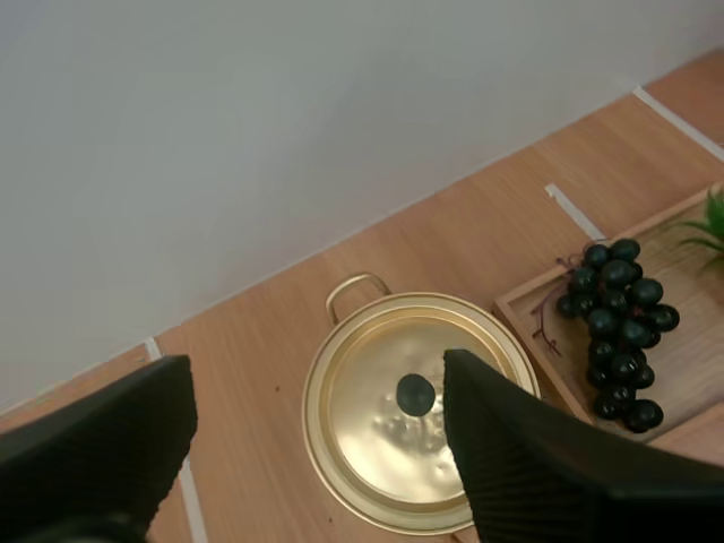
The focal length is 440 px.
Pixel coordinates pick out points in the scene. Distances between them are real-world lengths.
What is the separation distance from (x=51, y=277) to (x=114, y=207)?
0.086m

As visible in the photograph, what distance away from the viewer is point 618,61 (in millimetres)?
459

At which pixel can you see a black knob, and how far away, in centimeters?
(415, 394), 29.7 centimeters

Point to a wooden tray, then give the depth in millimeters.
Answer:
(690, 362), 359 millimeters

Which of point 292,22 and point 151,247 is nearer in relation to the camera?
point 292,22

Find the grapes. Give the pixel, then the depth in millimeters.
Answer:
(617,328), 331 millimeters

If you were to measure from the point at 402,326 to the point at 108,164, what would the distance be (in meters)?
0.239

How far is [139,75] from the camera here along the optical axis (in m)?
0.256

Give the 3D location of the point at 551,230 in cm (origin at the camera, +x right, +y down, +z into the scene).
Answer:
(18.5, -4.1, 44.8)

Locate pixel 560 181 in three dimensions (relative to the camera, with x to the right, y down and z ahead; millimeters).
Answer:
(205, -96, 472)

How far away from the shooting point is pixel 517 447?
2.84 inches

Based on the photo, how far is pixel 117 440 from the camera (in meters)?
0.083

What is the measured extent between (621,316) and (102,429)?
0.352 metres

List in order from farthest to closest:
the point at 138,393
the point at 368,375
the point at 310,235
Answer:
the point at 310,235
the point at 368,375
the point at 138,393

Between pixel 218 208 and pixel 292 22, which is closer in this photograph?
pixel 292 22

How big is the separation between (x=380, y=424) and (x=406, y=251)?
0.660ft

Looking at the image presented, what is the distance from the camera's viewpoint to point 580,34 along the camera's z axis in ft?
1.318

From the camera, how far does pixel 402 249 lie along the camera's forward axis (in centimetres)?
46.8

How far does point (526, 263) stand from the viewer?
0.436 meters

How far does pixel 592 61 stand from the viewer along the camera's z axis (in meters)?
0.439
